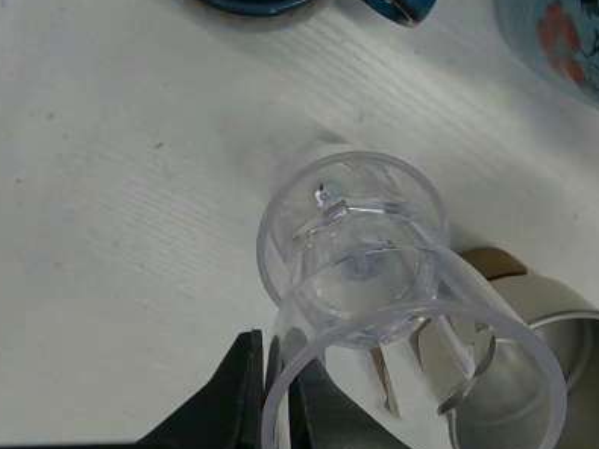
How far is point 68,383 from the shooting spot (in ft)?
0.901

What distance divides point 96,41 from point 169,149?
0.049 meters

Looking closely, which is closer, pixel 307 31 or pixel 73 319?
pixel 307 31

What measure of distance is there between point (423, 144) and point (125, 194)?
128 mm

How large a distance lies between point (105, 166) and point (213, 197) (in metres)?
0.046

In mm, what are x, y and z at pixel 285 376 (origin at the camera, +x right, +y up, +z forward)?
(-3, -28, 110)

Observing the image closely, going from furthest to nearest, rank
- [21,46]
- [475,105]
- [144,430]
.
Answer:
[144,430]
[475,105]
[21,46]

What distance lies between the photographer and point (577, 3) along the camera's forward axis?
0.526 ft

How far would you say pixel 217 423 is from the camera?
0.085m

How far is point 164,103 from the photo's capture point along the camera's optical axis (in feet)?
0.787

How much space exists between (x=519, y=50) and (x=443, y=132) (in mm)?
45

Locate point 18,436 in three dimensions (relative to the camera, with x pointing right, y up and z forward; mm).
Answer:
(-137, -103, 281)

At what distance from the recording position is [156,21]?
0.230m

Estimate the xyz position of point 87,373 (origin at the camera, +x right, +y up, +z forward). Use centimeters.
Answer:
(-10.0, -7.0, 27.4)

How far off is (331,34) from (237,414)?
0.184 meters

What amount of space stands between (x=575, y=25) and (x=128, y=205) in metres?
0.176

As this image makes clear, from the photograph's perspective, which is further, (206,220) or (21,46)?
(206,220)

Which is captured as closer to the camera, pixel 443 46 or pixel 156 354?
pixel 443 46

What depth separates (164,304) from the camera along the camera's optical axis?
0.268 metres

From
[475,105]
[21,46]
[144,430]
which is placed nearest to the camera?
[21,46]

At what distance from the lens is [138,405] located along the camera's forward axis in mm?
283

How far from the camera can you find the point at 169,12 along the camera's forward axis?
0.753 ft

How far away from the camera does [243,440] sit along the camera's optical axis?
0.081 metres
